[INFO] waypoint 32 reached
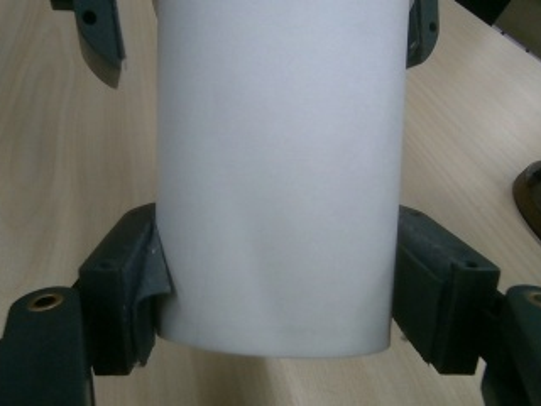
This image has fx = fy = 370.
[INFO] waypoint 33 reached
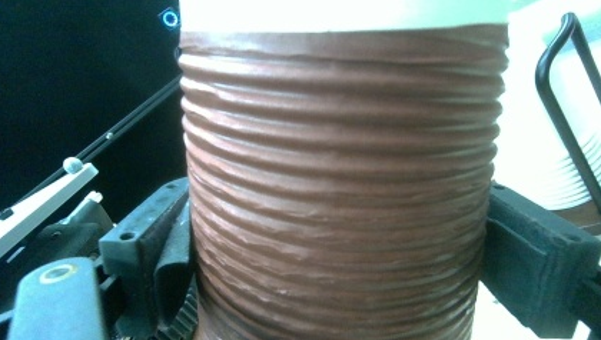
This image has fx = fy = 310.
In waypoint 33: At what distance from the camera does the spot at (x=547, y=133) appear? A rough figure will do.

Around 8 inches

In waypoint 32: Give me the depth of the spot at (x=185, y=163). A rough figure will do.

Around 3 inches

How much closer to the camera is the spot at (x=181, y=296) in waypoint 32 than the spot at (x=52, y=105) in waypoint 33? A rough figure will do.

38 inches

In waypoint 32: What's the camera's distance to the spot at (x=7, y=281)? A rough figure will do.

Around 5 inches

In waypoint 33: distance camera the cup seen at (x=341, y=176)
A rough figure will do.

Around 2 inches

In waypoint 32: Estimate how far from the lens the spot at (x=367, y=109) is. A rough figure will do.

Around 3 inches

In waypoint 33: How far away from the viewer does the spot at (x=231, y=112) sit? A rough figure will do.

Around 2 inches

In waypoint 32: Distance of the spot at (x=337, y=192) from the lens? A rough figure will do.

Around 3 inches

